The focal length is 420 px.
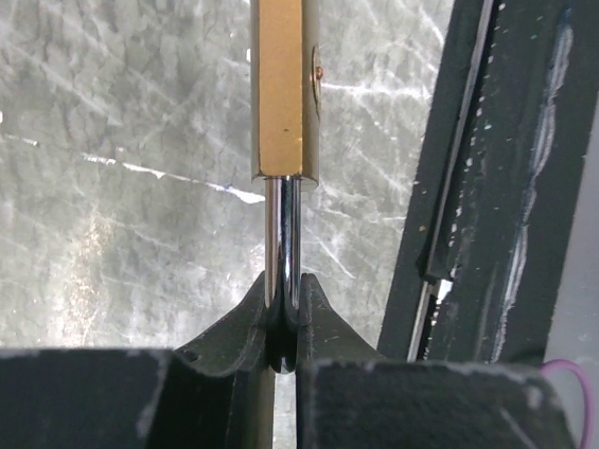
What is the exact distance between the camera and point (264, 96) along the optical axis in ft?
0.262

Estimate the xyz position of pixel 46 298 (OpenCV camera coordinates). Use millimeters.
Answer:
(-142, 41, 233)

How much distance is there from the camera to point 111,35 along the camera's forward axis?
0.236m

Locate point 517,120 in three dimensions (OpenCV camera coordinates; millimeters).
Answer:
(172, -82, 322)

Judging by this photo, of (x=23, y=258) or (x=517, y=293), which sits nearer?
(x=23, y=258)

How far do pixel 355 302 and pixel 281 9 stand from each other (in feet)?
0.773

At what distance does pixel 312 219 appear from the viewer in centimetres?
27.8

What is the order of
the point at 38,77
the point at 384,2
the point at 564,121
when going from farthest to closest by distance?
the point at 564,121 → the point at 384,2 → the point at 38,77

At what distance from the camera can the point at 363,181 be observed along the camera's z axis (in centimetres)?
28.7

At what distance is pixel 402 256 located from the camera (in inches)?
11.98

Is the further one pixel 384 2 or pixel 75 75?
pixel 384 2

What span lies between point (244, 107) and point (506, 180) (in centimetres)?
21.0

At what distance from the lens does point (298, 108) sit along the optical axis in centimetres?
8.0

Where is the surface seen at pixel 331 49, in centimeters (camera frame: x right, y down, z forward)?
(2.1, -11.6, 27.5)

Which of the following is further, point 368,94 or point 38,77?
point 368,94

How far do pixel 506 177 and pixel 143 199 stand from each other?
0.873ft

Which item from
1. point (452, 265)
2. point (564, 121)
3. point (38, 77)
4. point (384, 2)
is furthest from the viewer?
point (564, 121)

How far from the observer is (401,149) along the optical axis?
11.61 inches

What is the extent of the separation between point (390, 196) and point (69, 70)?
21.2 centimetres

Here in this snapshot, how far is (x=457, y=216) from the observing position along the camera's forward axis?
31.2cm

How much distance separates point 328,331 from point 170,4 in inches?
9.08

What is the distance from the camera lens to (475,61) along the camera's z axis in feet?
1.037

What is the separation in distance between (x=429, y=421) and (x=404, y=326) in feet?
0.961
